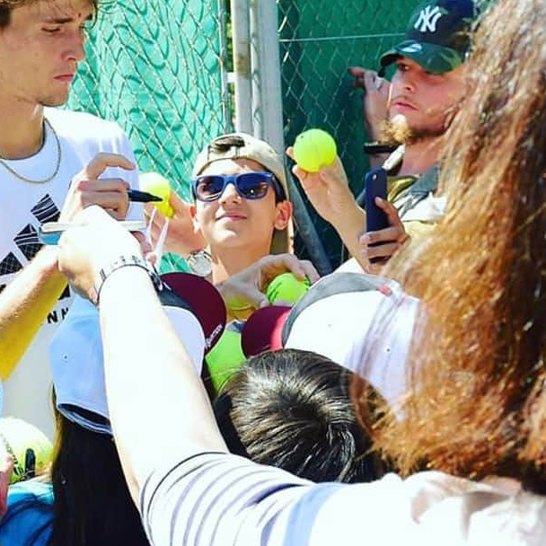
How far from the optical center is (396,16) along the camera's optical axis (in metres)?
4.09

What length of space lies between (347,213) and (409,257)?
6.92 feet

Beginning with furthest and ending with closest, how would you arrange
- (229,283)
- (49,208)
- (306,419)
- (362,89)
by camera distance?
(362,89), (229,283), (49,208), (306,419)

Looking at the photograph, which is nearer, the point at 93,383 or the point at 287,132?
the point at 93,383

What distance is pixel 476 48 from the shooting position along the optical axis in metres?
0.95

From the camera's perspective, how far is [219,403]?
174cm

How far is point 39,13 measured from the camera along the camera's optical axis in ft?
8.54

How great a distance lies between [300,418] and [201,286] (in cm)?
83

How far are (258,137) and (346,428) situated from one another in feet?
6.34

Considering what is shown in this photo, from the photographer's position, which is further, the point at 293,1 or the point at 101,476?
the point at 293,1

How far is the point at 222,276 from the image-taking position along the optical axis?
11.1 feet

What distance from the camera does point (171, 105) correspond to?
3.91m

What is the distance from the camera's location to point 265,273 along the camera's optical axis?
3.22 metres

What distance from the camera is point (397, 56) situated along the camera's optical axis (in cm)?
305

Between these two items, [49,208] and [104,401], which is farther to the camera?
[49,208]

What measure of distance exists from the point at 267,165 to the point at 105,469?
1633 mm

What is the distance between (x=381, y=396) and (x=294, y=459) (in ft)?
1.63

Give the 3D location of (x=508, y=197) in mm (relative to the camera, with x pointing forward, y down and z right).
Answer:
(842, -55, 170)

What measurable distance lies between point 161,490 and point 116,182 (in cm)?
111

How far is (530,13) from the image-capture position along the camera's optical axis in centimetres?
87

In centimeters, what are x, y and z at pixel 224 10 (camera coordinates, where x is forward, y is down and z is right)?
(358, -82, -15)

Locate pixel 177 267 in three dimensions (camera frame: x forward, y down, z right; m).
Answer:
(3.98, -0.02, -0.33)

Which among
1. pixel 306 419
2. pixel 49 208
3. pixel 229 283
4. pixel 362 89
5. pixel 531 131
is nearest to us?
pixel 531 131
